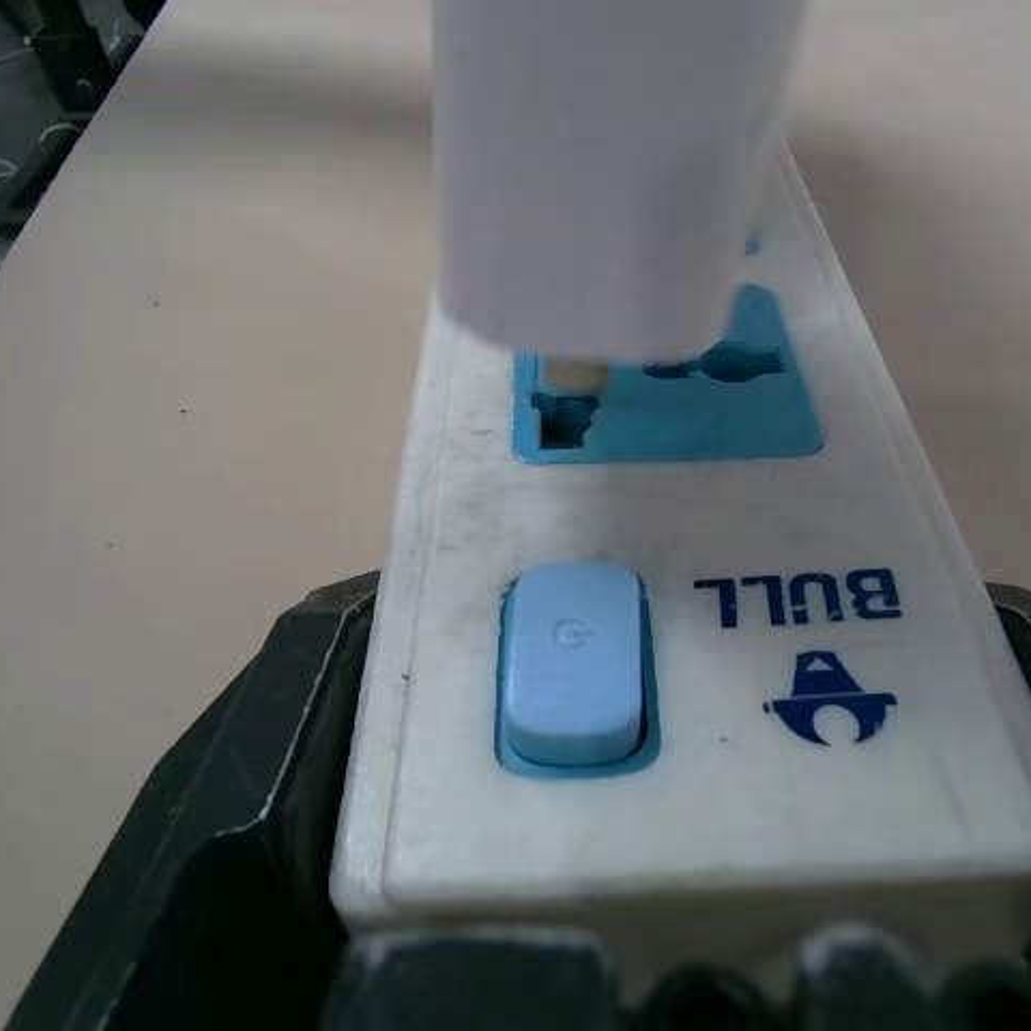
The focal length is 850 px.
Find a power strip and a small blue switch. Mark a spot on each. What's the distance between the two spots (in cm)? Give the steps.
Power strip: at (795, 578), depth ≈ 7.5 cm
Small blue switch: at (572, 621), depth ≈ 7.0 cm
Offset in the image plane ≈ 2.0 cm
Depth offset = 7.5 − 7.0 = 0.5 cm
Distance = √(offset in the image plane² + depth offset²) = √(2.0² + 0.5²) = 2.1 cm
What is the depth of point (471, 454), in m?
0.087
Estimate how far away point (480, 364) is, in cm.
9.9
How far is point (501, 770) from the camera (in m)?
0.063
